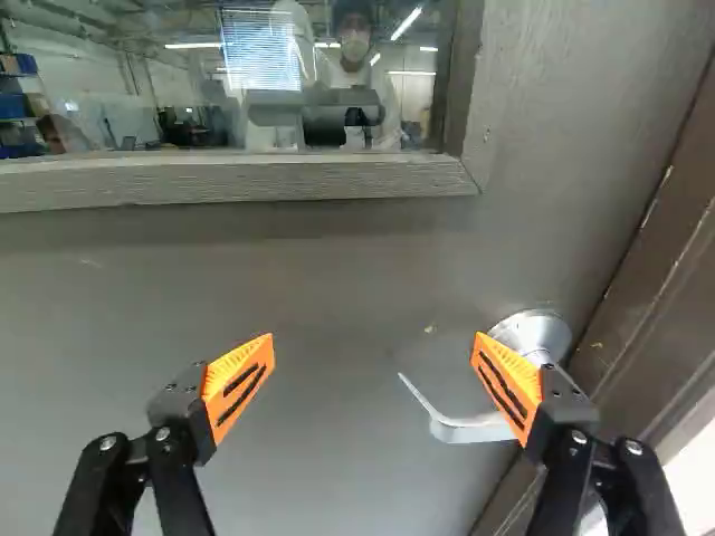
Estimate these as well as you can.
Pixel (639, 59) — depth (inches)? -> ~5.6 in.
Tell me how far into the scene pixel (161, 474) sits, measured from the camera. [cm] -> ~9.0 cm.
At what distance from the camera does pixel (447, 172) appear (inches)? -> ~6.1 in.
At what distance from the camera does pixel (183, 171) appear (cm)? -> ~13.8 cm.
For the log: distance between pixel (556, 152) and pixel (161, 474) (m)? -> ~0.250 m.
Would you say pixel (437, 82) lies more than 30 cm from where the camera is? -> No.
